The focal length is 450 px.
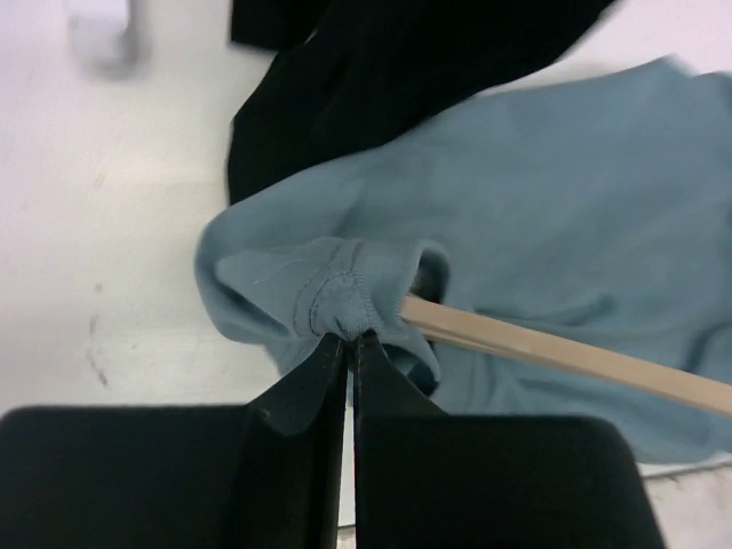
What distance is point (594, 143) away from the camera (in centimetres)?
28.8

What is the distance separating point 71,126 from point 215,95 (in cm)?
8.4

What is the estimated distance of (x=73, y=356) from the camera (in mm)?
265

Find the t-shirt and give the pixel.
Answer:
(332, 292)

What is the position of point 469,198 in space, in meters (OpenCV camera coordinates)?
(0.057, -0.048, 0.266)

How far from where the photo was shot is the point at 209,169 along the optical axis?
0.890 feet

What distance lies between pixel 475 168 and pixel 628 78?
0.434ft

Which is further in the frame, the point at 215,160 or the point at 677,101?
the point at 677,101

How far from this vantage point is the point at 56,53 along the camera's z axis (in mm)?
252

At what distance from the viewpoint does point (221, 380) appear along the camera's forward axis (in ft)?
0.923

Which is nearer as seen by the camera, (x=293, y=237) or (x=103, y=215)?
(x=293, y=237)

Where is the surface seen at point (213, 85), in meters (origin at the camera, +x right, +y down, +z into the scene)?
(-0.097, -0.117, 0.268)

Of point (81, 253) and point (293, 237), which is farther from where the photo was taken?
point (81, 253)

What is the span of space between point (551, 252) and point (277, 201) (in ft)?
0.567

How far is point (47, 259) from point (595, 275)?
0.337m

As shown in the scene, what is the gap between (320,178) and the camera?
0.234 metres

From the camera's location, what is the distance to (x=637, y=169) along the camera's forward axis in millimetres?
296

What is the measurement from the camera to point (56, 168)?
0.256 m
